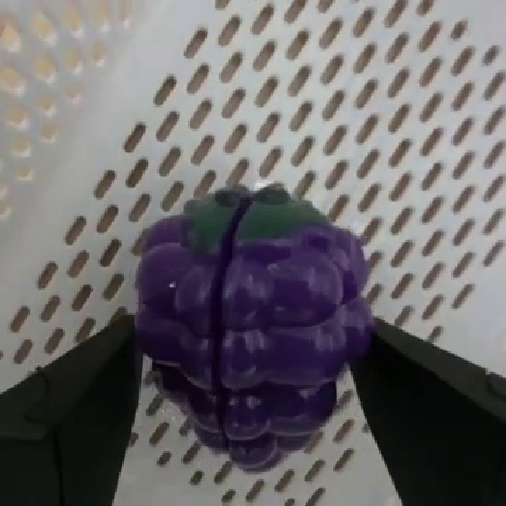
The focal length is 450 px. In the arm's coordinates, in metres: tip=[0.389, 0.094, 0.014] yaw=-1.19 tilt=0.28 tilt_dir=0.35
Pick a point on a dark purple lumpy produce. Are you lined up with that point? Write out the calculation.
Dark purple lumpy produce: pixel (248, 331)
Where the gripper would land: (242, 331)
Offset right in the picture ≈ -0.002 m
Offset up in the picture ≈ 0.007 m
Picture right, in the arm's axes = (cos(yaw), sin(yaw)) = (cos(-1.19), sin(-1.19)) = (0.372, -0.928)
Picture up, in the arm's axes = (-sin(yaw), cos(yaw)) = (0.928, 0.372)
Move = offset right · picture right + offset up · picture up = -0.002 · (0.372, -0.928) + 0.007 · (0.928, 0.372) = (0.006, 0.004) m
Goal = tip + move = (0.389, 0.094) + (0.006, 0.004) = (0.395, 0.098) m
Distance to move = √(0.006² + 0.004²) = 0.007 m
Lined up (within 0.02 m)? 0.007 < 0.02, so yes
